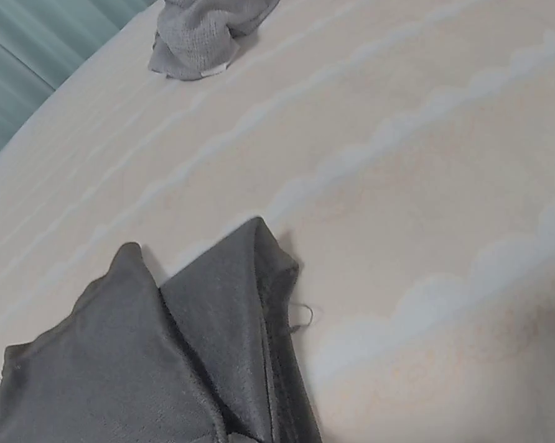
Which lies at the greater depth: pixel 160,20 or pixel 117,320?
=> Pixel 160,20.
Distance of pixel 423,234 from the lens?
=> Roughly 11.7 centimetres.
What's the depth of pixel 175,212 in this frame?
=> Roughly 19.0 centimetres.
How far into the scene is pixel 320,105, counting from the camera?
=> Roughly 18.7 centimetres.
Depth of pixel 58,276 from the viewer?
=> Roughly 21.7 centimetres.
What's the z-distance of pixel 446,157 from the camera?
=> Roughly 13.1 centimetres.
